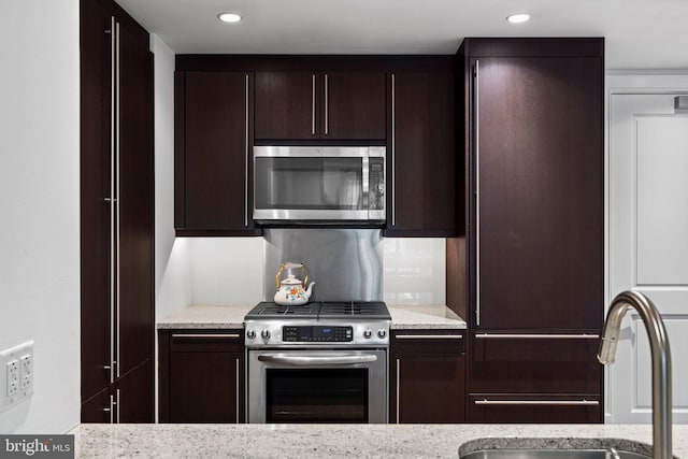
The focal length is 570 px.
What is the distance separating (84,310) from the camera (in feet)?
6.72

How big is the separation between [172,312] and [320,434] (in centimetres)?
207

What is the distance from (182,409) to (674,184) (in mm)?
3233

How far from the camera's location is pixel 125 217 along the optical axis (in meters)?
2.46

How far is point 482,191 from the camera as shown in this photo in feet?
9.50

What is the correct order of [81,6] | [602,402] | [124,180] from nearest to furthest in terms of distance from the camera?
[81,6]
[124,180]
[602,402]

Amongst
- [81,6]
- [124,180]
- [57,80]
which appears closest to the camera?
[57,80]

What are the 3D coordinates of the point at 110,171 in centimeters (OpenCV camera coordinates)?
(-95, -23, 229)

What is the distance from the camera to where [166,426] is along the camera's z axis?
4.51ft

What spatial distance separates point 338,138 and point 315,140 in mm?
129

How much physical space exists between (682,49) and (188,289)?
3.16m

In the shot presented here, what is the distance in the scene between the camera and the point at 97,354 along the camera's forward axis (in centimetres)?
217

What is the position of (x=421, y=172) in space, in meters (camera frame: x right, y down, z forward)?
(0.44, -0.32, 3.20)

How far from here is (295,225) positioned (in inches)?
130

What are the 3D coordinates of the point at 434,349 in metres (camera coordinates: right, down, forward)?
(0.47, 0.62, 2.91)

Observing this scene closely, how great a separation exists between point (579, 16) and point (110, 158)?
7.11ft

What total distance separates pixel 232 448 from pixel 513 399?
2054 millimetres

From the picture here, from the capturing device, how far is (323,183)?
3.19 meters

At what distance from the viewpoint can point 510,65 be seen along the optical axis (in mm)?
2898

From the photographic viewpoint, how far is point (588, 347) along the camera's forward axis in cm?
289

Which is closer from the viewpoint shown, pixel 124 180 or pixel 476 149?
pixel 124 180

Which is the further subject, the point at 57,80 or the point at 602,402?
the point at 602,402
